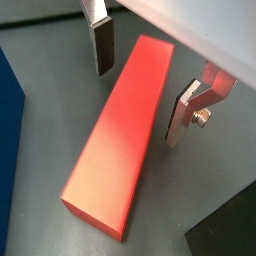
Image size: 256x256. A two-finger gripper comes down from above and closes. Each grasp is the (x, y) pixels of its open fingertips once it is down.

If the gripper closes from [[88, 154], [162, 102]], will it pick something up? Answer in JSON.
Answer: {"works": false, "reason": "too_narrow"}

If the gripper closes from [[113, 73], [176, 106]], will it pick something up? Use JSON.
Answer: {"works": true}

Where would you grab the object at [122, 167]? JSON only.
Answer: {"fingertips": [[101, 105], [164, 132]]}

